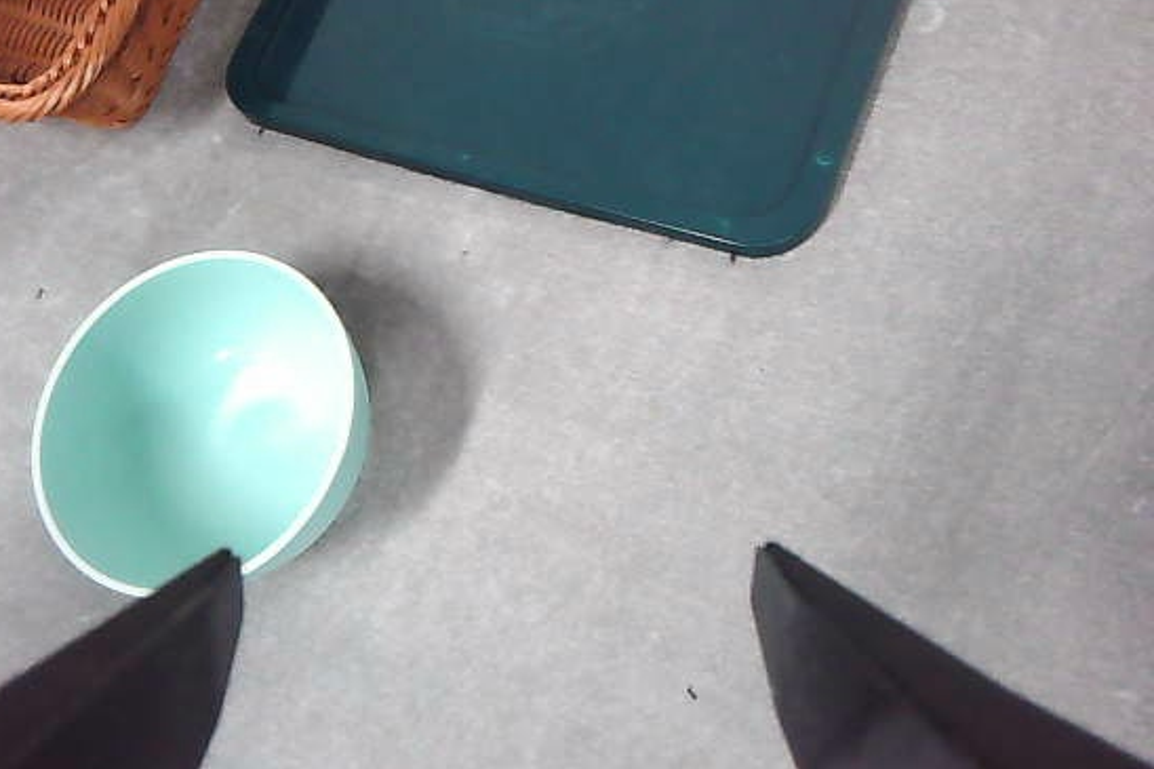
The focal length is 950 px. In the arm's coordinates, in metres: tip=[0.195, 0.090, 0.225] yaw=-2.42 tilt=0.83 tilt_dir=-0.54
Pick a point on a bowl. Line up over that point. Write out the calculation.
Bowl: at (201, 422)
Spot straight below the gripper: (695, 690)
Gap right in the image ≈ -0.185 m
Gap up in the image ≈ 0.102 m
Image right, in the arm's axes = (cos(yaw), sin(yaw)) = (cos(-2.42), sin(-2.42)) = (-0.751, -0.661)
Image up, in the arm's axes = (-sin(yaw), cos(yaw)) = (0.661, -0.751)
Move = gap right * image right + gap up * image up = -0.185 * (-0.751, -0.661) + 0.102 * (0.661, -0.751) = (0.206, 0.046) m
Target = tip + move = (0.195, 0.090) + (0.206, 0.046) = (0.401, 0.136) m
Distance to move = sqrt(0.206^2 + 0.046^2) = 0.211 m
Lined up to begin with (within 0.02 m)? 0.211 >= 0.02, so no
